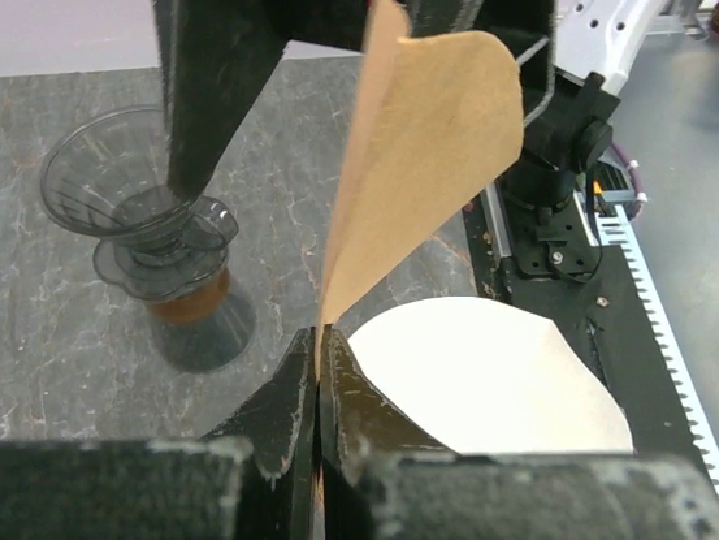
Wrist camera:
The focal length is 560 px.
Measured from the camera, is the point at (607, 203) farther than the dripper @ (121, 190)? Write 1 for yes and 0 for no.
1

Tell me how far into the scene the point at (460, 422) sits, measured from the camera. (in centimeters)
I'd estimate 20.0 centimeters.

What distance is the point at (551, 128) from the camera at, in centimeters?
The camera is 45.3 centimeters from the point at (551, 128).

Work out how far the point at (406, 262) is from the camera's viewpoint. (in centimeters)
About 53.1 centimeters from the camera.

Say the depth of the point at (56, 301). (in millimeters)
I'd say 510 millimeters.

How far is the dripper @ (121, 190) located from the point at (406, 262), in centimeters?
I get 27.0 centimeters.

